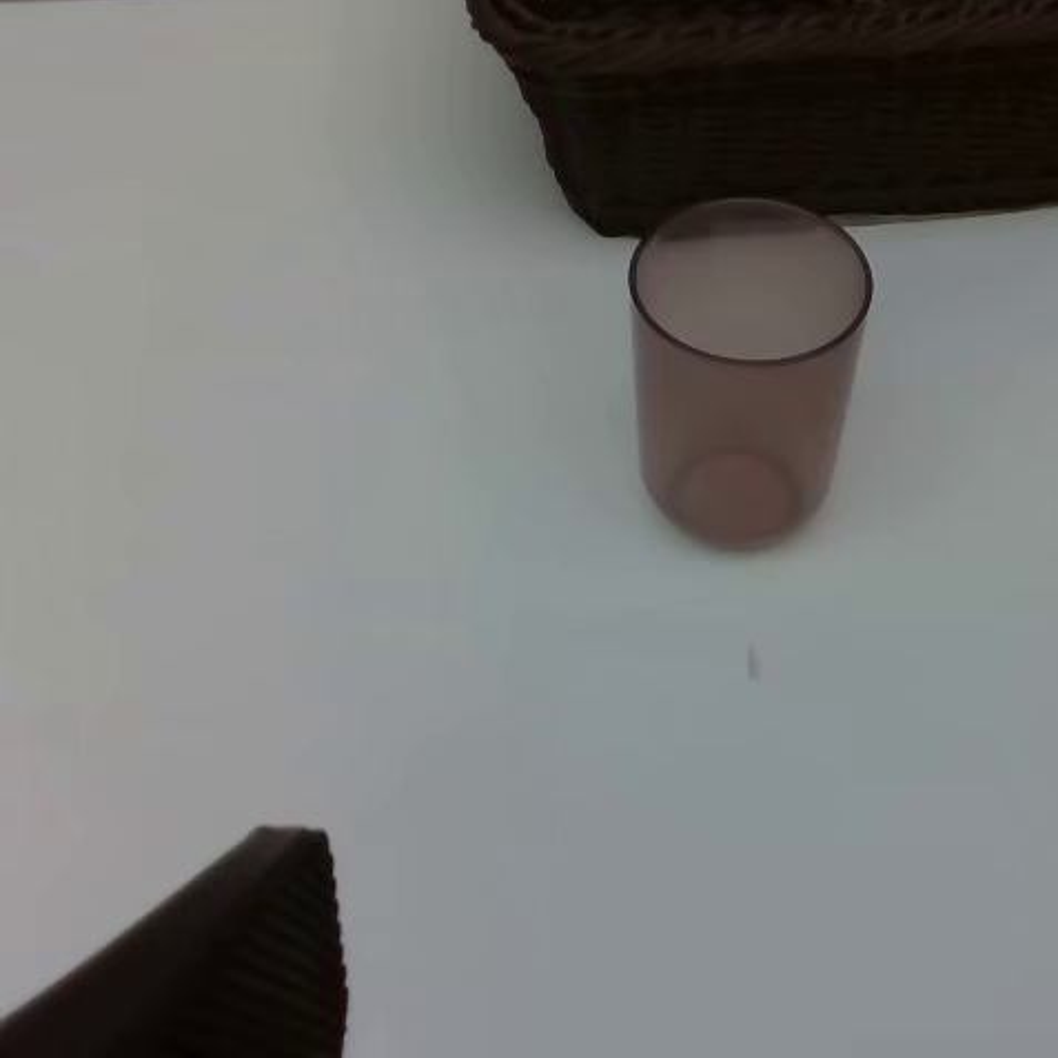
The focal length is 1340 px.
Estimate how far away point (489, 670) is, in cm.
40.4
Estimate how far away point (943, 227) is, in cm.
53.7
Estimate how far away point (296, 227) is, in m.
0.52
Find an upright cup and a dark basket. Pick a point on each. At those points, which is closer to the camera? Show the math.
Upright cup: pixel (748, 369), depth ≈ 35.2 cm
Dark basket: pixel (868, 105), depth ≈ 47.8 cm
Comparison: 35.2 < 47.8
Closer to the camera: upright cup
